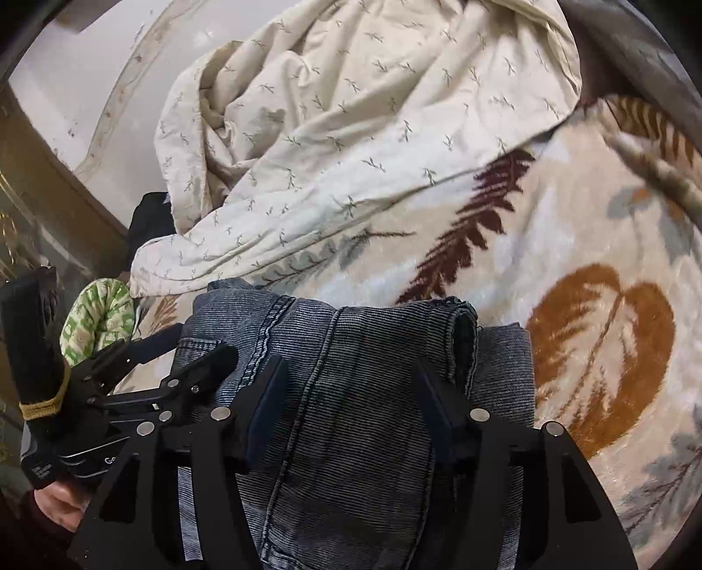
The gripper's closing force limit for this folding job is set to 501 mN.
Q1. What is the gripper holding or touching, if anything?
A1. The gripper's jaws are at a piece of dark blue-grey denim, and appear to be touching it.

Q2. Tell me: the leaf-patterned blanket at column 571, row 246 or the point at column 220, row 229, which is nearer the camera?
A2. the leaf-patterned blanket at column 571, row 246

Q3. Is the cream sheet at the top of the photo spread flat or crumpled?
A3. The cream sheet is crumpled and bunched up.

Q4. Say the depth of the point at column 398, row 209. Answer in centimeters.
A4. 21.1 centimetres

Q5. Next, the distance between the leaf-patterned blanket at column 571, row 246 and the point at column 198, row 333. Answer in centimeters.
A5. 25.5 centimetres

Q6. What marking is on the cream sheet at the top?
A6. Small, dark sprig-like marks

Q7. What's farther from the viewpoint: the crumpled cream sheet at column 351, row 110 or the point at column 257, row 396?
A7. the crumpled cream sheet at column 351, row 110

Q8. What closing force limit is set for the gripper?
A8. 501 mN

